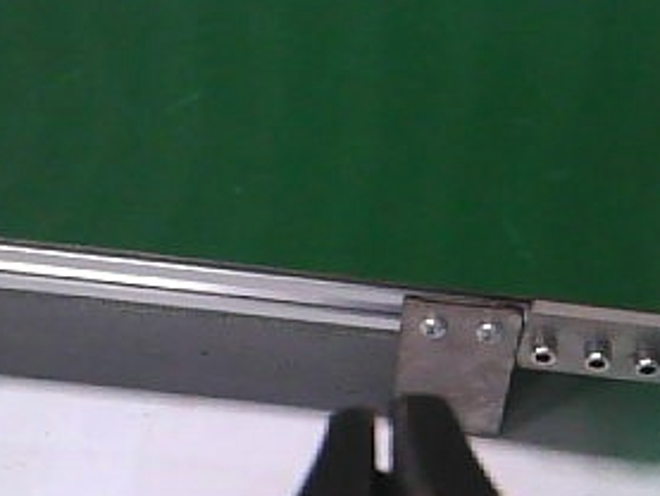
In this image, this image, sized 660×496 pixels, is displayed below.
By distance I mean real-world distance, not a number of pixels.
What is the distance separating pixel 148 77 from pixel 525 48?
0.119 m

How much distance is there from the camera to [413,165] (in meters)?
0.341

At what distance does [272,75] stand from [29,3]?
84 mm

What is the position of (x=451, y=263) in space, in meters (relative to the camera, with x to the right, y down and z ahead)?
(0.033, 0.004, 0.320)

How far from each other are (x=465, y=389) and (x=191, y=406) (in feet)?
0.288

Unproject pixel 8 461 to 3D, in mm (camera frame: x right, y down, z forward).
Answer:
(-95, 63, 358)

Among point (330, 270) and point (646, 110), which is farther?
point (646, 110)

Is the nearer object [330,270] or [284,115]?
[330,270]

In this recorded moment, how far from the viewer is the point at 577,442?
1.196 feet

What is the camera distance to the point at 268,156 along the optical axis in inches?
13.43

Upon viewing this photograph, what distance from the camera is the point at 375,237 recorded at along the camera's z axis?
1.067 ft

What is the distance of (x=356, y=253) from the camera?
1.054 ft

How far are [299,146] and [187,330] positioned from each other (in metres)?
0.063

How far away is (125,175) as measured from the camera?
13.21 inches

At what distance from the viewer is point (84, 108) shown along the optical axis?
351 millimetres

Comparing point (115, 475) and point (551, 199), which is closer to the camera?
point (551, 199)

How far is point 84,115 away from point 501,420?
15.5 centimetres

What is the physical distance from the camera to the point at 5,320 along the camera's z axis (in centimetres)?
35.5

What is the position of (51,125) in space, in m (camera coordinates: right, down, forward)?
(-0.081, -0.036, 0.346)

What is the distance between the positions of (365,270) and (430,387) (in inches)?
1.84

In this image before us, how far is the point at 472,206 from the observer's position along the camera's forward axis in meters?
0.332
